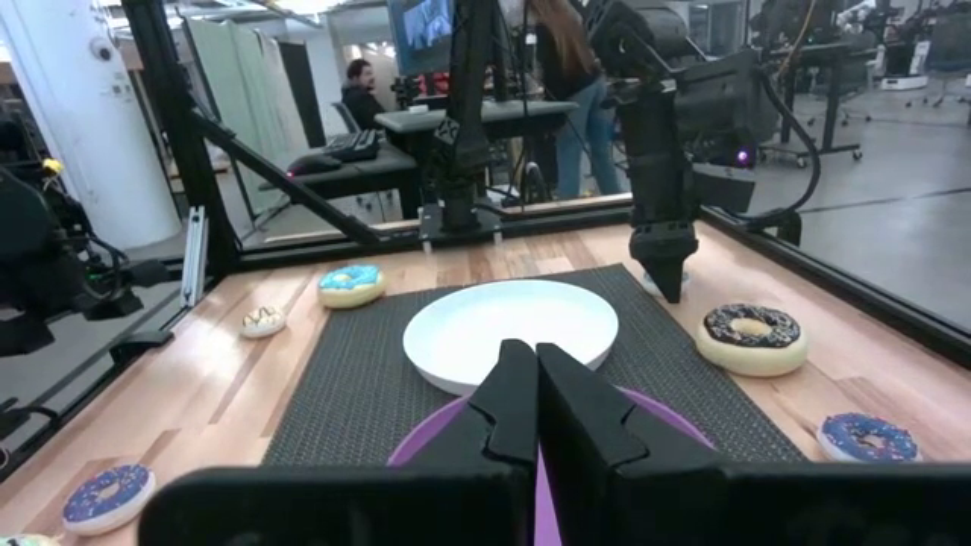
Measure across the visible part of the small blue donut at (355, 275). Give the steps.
Actual size ≈ 6.8 cm
Edges: (323, 277), (378, 277)
Apparent size = 378 - 323 = 55 px
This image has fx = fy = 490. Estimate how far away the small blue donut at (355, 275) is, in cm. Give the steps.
Distance from the camera = focal length * actual size / apparent size = 490 * 6.8 / 55 = 60.6 cm
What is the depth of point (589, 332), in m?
0.45
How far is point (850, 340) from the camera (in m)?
0.42
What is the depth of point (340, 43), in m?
3.47
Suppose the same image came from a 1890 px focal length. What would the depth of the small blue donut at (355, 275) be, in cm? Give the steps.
Distance from the camera = focal length * actual size / apparent size = 1890 * 6.8 / 55 = 233.7 cm
